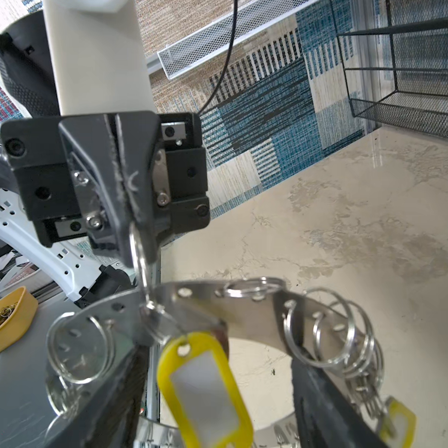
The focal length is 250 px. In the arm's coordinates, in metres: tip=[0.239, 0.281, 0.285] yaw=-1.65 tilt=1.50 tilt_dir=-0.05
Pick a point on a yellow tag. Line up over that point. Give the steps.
Yellow tag: pixel (223, 409)
Going straight down, the gripper lands at: (216, 365)
Offset right in the picture ≈ 0.008 m
Offset up in the picture ≈ -0.020 m
Picture right, in the arm's axes = (cos(yaw), sin(yaw)) = (cos(-1.65), sin(-1.65)) = (-0.079, -0.997)
Picture up, in the arm's axes = (-sin(yaw), cos(yaw)) = (0.997, -0.079)
Move = offset right * picture right + offset up * picture up = 0.008 * (-0.079, -0.997) + (-0.020) * (0.997, -0.079) = (-0.021, -0.006) m
Goal = tip + move = (0.239, 0.281) + (-0.021, -0.006) = (0.218, 0.275) m
Distance to move = sqrt((-0.021)^2 + (-0.006)^2) = 0.022 m
Lined up to begin with (within 0.02 m)? 0.022 >= 0.02, so no
